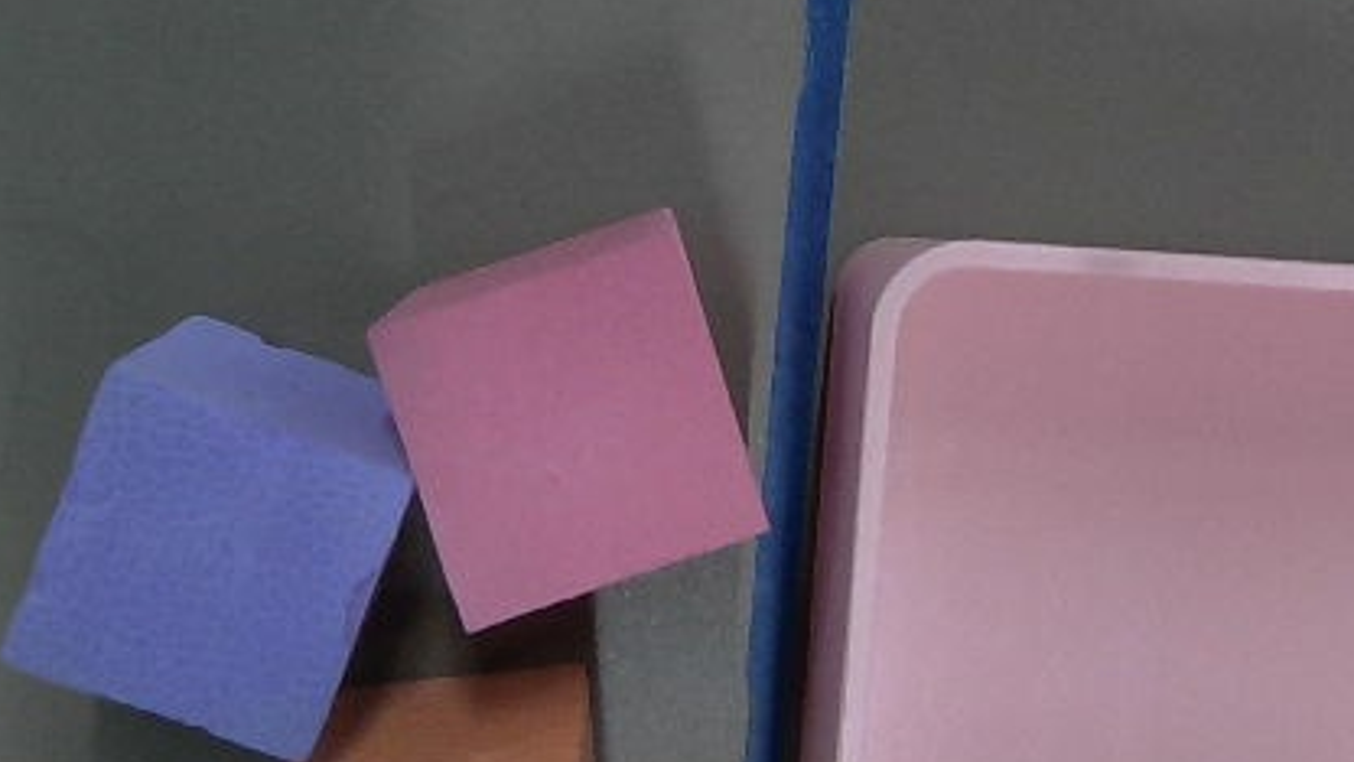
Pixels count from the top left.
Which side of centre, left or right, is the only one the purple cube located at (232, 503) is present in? left
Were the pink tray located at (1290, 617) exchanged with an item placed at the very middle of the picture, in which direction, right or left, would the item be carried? right
